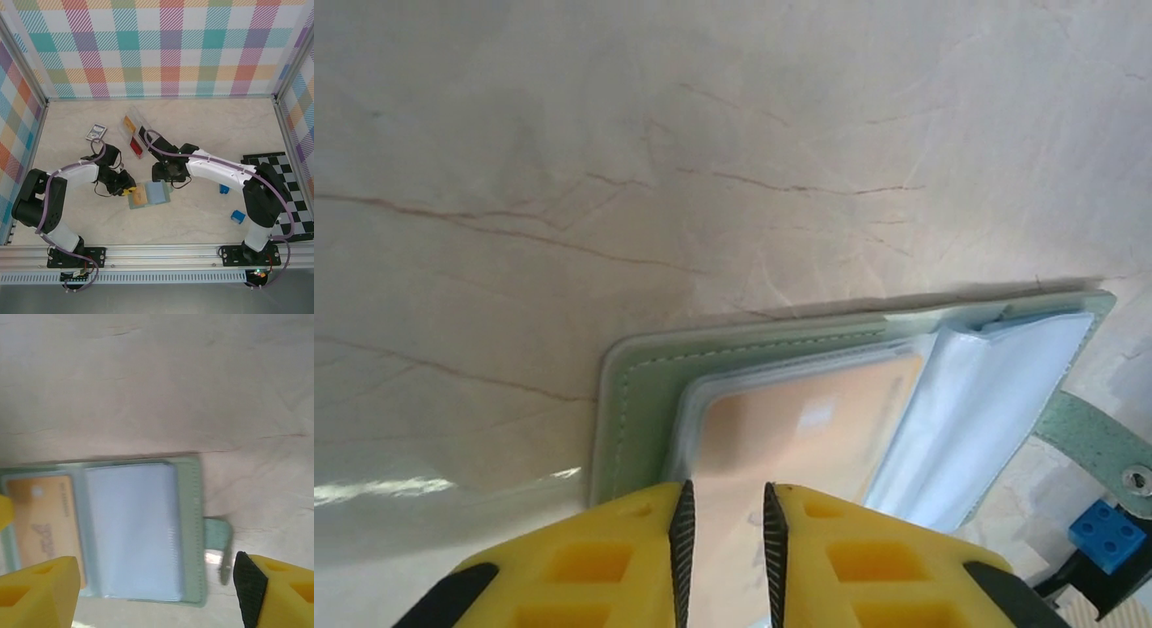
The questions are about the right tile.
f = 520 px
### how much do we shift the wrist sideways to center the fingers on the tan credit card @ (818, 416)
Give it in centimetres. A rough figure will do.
2 to the right

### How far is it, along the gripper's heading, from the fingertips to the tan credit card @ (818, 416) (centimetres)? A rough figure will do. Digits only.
2

